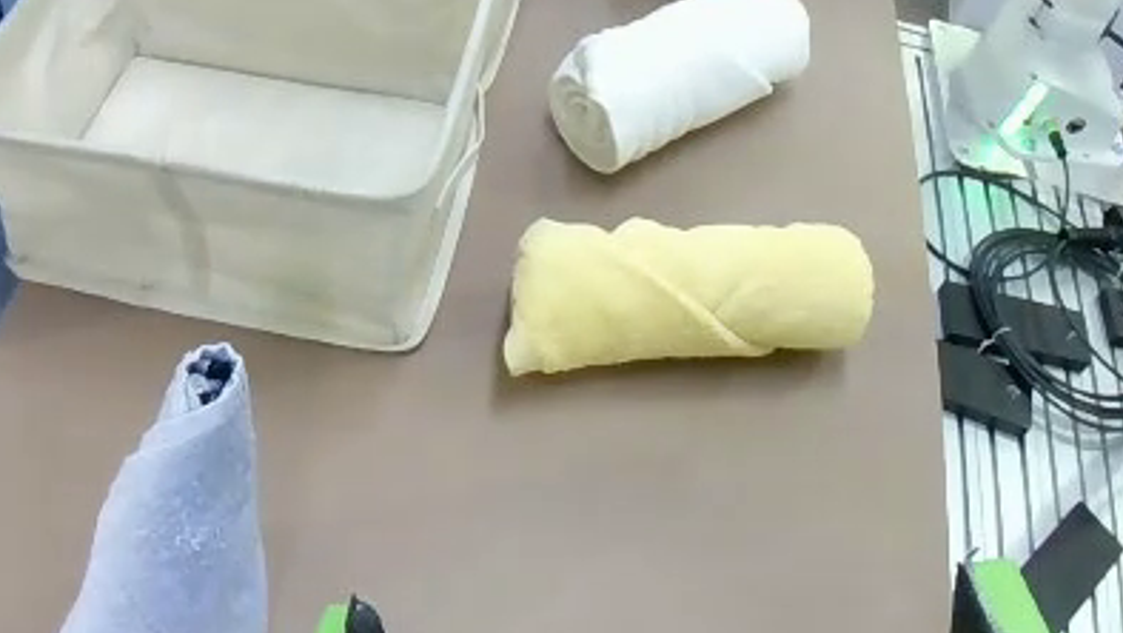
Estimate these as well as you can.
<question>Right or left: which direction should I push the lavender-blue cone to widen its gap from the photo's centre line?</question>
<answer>Left</answer>
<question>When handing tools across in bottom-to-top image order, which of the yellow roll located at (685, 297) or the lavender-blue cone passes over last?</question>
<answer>The yellow roll</answer>
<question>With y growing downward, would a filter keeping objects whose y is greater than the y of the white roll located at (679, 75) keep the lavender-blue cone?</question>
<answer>Yes</answer>
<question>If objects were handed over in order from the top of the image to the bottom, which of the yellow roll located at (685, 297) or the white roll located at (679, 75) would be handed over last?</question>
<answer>The yellow roll</answer>
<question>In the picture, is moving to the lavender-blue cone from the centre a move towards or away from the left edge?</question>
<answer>Towards</answer>
